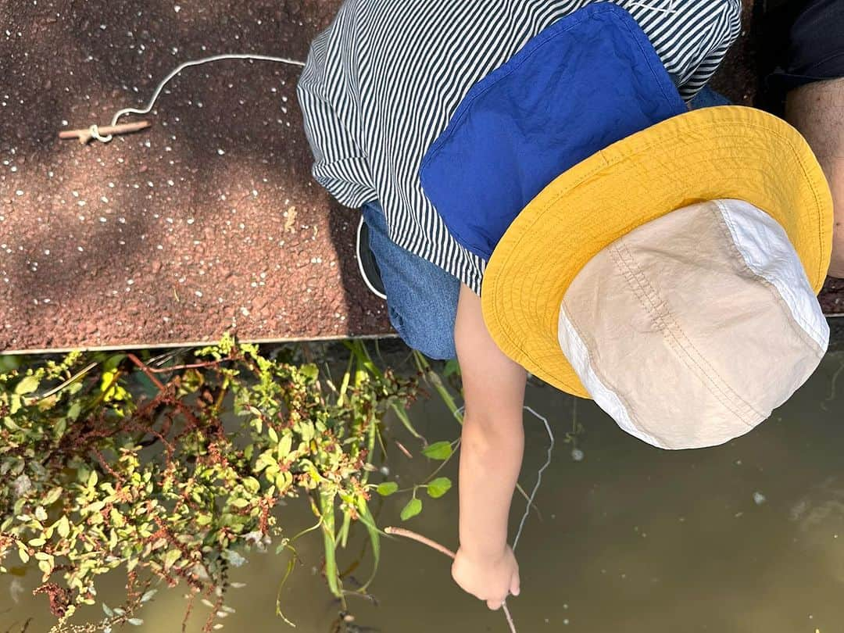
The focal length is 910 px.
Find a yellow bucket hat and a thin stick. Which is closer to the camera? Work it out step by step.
Yellow bucket hat: at (641, 202), depth ≈ 64.5 cm
Thin stick: at (104, 130), depth ≈ 114.7 cm
Comparison: 64.5 < 114.7
Answer: yellow bucket hat
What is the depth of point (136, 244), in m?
1.17
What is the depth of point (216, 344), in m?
1.19
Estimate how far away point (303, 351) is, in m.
1.24
